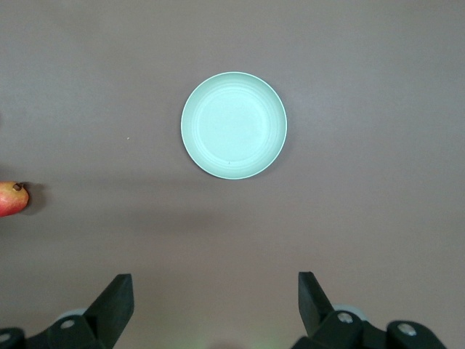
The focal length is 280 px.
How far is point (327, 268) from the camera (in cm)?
65.8
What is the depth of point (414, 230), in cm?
64.1
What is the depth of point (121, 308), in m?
0.134
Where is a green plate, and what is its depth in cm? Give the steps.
Location: (233, 120)
Opposite edges: (233, 72), (233, 179)
Apparent size = 179 − 72 = 107 px
Real size ≈ 22.7 cm
Distance = focal length × real size / apparent size = 280 × 22.7 / 107 = 59.4 cm
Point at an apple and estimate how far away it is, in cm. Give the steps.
Location: (13, 194)
Opposite edges: (14, 182), (14, 213)
Apparent size = 213 − 182 = 31 px
Real size ≈ 6.8 cm
Distance = focal length × real size / apparent size = 280 × 6.8 / 31 = 61.4 cm
